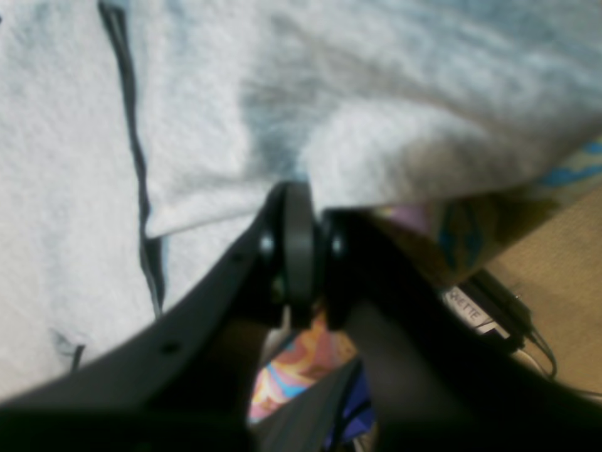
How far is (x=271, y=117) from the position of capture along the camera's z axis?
110 mm

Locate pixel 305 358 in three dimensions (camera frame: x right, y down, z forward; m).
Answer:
(0.002, 0.055, 0.143)

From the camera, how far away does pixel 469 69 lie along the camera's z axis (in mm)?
81

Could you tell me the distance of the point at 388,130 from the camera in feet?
0.31

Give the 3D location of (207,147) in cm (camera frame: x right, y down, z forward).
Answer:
(-3.3, -2.8, 12.3)

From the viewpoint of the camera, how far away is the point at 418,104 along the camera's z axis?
8.9cm

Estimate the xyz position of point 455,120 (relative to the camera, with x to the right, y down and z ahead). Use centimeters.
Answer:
(3.9, -2.7, 8.6)

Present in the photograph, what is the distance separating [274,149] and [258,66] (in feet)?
0.08

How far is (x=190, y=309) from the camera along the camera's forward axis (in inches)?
2.73

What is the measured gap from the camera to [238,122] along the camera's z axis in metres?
0.11

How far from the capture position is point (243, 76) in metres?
0.11

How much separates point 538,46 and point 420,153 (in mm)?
35

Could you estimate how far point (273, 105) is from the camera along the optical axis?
10.9 cm

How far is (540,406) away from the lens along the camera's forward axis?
0.05 meters

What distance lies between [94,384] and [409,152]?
8.3 cm

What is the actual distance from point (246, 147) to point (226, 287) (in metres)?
0.05

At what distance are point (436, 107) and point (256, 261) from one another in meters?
0.06
